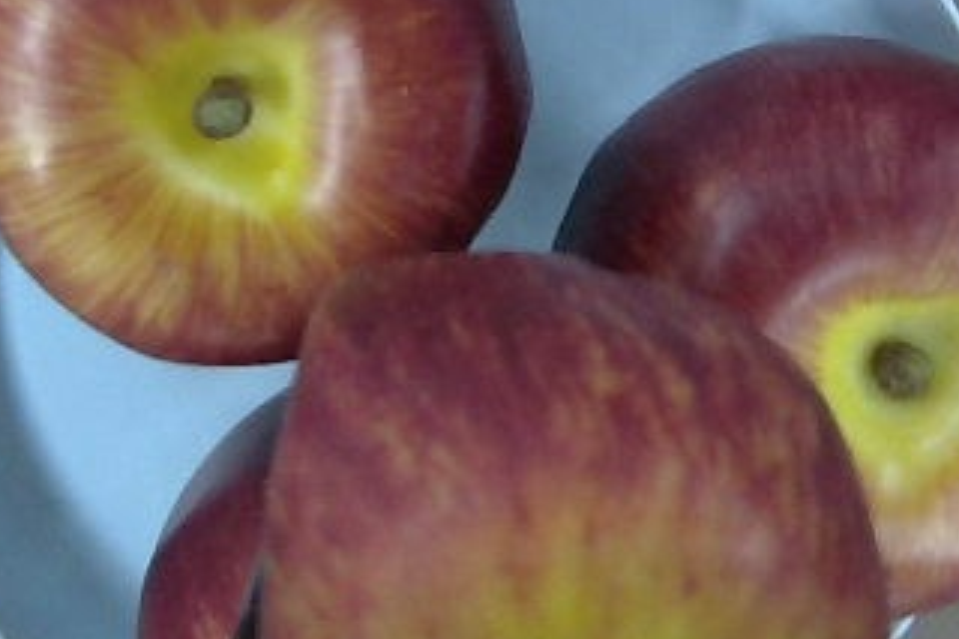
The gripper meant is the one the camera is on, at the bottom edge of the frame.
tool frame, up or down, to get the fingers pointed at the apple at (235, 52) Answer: up
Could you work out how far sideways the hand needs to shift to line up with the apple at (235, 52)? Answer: 4 centimeters left
